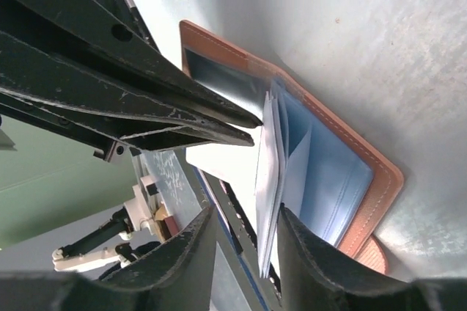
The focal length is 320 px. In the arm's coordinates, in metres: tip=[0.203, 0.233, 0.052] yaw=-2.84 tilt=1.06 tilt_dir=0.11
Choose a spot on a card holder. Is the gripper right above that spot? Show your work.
Card holder: pixel (202, 44)
Where the gripper would land: (318, 181)
Error right in the picture ≈ -0.090 m
Error up in the picture ≈ 0.047 m
Picture right, in the arm's axes = (cos(yaw), sin(yaw)) = (cos(-2.84), sin(-2.84)) = (-0.955, -0.297)
Picture up, in the arm's axes = (-sin(yaw), cos(yaw)) = (0.297, -0.955)
Move = error right · picture right + error up · picture up = -0.090 · (-0.955, -0.297) + 0.047 · (0.297, -0.955) = (0.100, -0.018) m
Goal = tip + move = (0.203, 0.233) + (0.100, -0.018) = (0.303, 0.215) m
Distance to move = √(0.100² + (-0.018)²) = 0.102 m
Lined up (within 0.02 m)? 0.102 ≥ 0.02, so no
